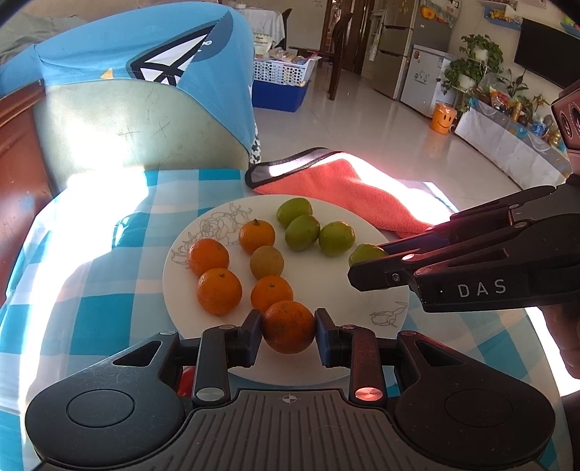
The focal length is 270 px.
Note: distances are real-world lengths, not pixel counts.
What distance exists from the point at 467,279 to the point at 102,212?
0.346m

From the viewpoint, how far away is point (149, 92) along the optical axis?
25.4 centimetres

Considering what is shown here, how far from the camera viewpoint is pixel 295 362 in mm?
162

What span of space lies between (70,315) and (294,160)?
1.035ft

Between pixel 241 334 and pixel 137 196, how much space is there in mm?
267

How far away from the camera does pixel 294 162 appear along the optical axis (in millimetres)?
344

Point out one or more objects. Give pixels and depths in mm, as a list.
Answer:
- blue-covered cushion (145, 39): 205 mm
- orange-pink towel (348, 195): 307 mm
- white plate (326, 283): 222 mm
- orange (289, 326): 134 mm

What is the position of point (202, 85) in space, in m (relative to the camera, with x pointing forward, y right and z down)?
(0.266, -0.105, -0.196)

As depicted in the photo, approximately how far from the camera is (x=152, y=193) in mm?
298

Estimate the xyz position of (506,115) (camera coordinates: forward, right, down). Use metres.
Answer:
(1.416, 1.687, -1.064)

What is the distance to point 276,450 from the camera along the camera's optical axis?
41 mm

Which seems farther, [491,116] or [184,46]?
[491,116]

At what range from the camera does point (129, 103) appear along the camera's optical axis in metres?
0.255

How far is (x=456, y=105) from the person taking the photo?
1.935 meters

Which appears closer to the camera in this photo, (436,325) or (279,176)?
(436,325)

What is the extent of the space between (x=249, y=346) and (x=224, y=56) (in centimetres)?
31.0

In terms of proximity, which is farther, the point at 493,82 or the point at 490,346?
the point at 493,82

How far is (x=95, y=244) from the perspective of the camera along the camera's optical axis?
22.9cm
